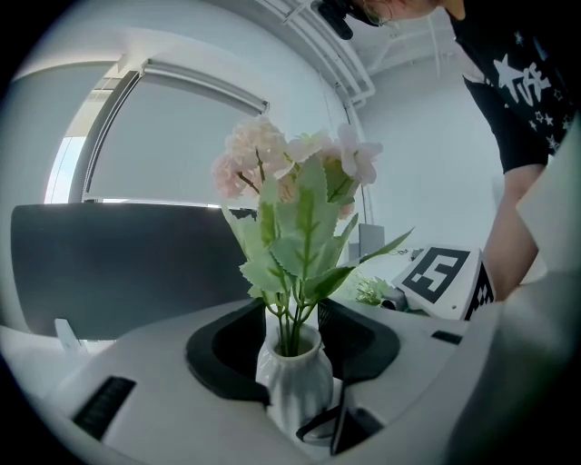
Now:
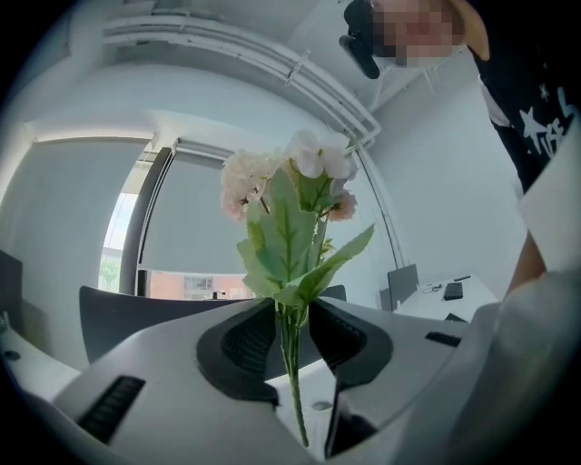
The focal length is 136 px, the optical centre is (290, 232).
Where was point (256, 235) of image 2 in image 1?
moved
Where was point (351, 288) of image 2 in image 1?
hidden
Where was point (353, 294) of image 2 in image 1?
hidden
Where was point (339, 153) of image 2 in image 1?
moved
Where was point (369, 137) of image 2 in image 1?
[361, 97]
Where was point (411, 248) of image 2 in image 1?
[383, 212]
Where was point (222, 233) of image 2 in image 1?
[183, 156]
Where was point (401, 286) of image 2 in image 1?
[371, 241]
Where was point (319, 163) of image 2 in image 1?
moved
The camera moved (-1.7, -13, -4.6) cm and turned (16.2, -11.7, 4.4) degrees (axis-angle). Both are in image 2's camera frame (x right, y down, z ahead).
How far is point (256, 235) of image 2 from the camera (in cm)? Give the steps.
Match in image 1: it moved, so can't triangulate
Estimated depth ≈ 9.8 cm
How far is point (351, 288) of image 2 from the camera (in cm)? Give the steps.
Match in image 1: hidden, so can't triangulate
Estimated depth ≈ 63.5 cm
